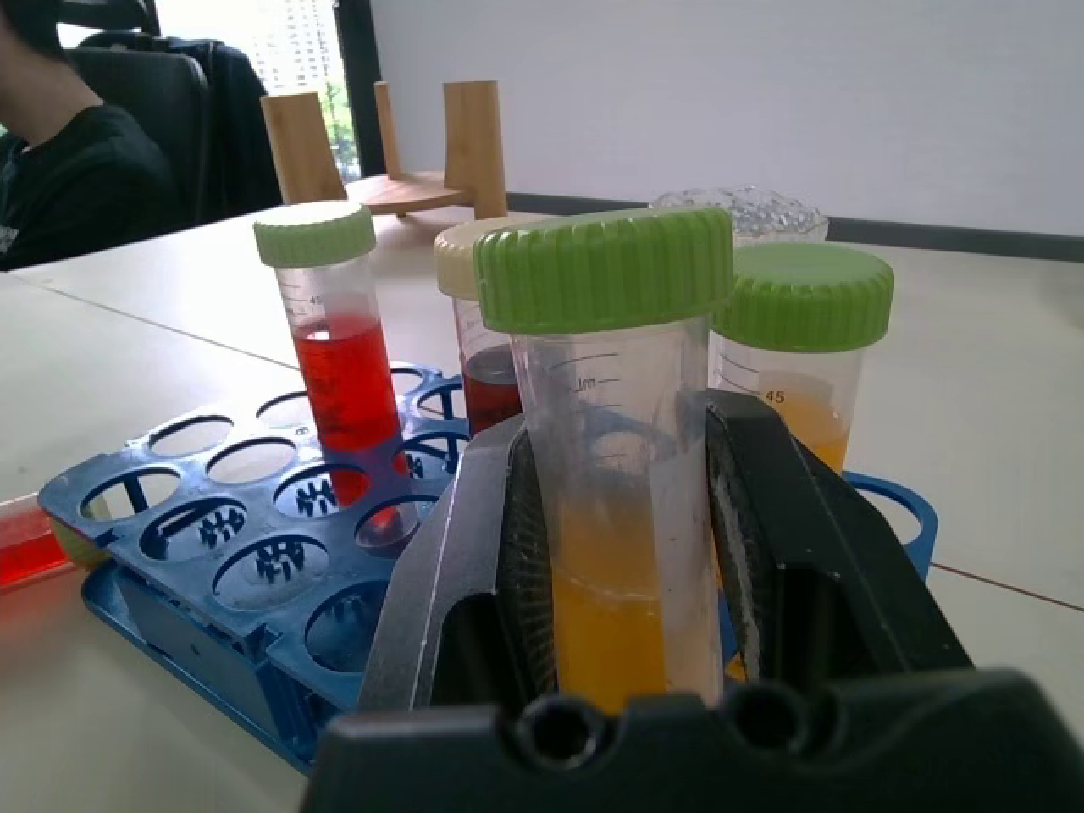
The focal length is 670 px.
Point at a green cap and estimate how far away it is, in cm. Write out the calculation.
Pixel: (307, 236)
Endpoints: (258, 242), (372, 226)
Span in the image = √((372 - 258)² + (242 - 226)²) = 115 px
Physical span ≈ 3.2 cm
Depth = focal length · physical span / span in the image = 670 · 3.2 / 115 = 18.6 cm
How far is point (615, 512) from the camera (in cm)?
8.6
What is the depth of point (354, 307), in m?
0.20
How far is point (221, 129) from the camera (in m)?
1.03
